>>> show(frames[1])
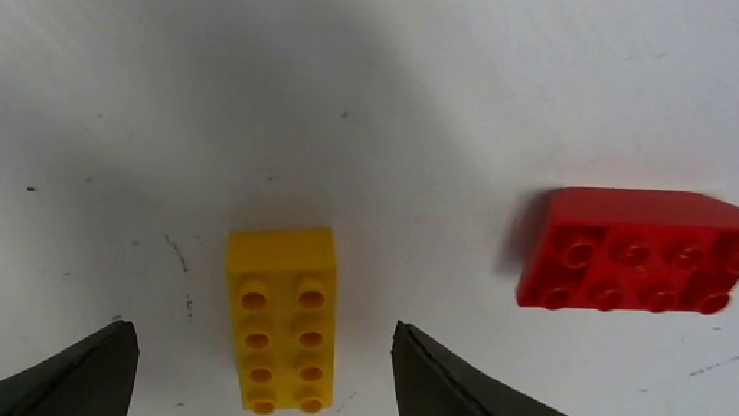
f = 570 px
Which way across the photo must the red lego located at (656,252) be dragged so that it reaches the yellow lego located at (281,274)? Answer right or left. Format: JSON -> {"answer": "left"}
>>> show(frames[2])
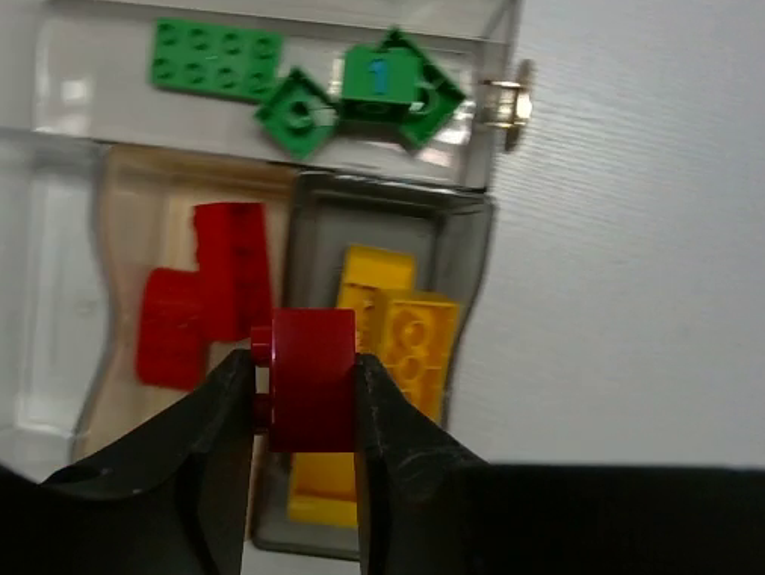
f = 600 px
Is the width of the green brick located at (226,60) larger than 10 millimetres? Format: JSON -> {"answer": true}
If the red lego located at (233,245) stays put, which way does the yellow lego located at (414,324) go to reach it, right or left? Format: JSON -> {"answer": "left"}
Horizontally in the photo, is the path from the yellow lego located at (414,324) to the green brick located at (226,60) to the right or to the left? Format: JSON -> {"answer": "left"}
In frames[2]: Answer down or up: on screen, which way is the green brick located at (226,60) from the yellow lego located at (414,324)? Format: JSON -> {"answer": "up"}
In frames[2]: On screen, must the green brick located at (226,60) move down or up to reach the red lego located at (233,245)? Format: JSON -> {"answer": "down"}
